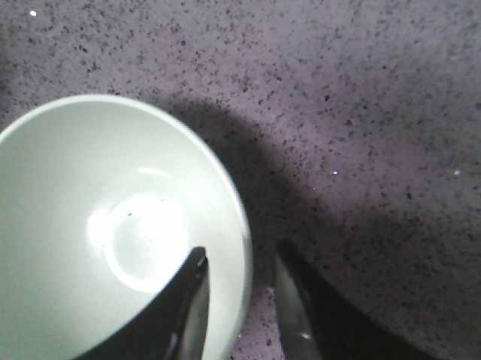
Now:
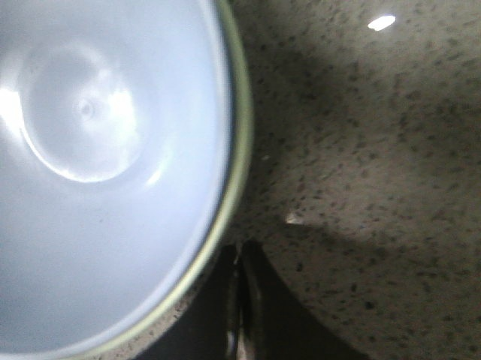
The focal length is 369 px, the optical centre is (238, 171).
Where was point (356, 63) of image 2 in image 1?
[318, 199]
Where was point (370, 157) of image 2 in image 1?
[324, 270]
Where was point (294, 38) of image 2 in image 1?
[275, 173]
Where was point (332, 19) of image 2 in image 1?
[303, 164]
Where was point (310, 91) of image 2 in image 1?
[284, 215]
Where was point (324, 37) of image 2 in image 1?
[297, 176]
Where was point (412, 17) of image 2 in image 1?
[359, 173]
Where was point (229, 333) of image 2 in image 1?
on the gripper
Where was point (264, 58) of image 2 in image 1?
[252, 185]
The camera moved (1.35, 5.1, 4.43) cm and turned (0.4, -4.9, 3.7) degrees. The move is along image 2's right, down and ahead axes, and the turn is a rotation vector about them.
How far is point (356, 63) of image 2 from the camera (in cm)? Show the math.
In image 1: (318, 199)
Lens distortion: small
Corrected for the turn = (318, 199) rotated by (-0.4, 4.9, -3.7) degrees = (354, 196)
Shift in y = 196 - 63 = 133 px
Pixels from centre = 196 - 171 = 25 px
Depth = (focal length * move down - pixels from centre * move ahead) / shift = (369 * 5.1 - 25 * 4.43) / 133 = (1881.9 - 110.75) / 133 = 1771.15 / 133 = 13.3 cm
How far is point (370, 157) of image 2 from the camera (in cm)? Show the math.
In image 1: (324, 270)
Lens distortion: small
Corrected for the turn = (324, 270) rotated by (-0.4, 4.9, -3.7) degrees = (365, 268)
Shift in y = 268 - 157 = 111 px
Pixels from centre = 268 - 171 = 97 px
Depth = (focal length * move down - pixels from centre * move ahead) / shift = (369 * 5.1 - 97 * 4.43) / 111 = (1881.9 - 429.71) / 111 = 1452.19 / 111 = 13.1 cm
